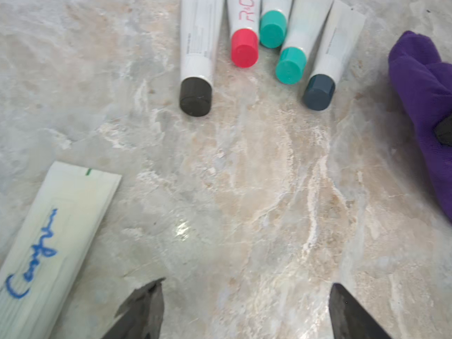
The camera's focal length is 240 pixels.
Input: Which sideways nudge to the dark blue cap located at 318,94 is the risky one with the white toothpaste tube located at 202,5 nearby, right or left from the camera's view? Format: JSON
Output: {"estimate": "left"}
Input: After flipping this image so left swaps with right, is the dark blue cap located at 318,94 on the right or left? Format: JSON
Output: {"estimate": "left"}
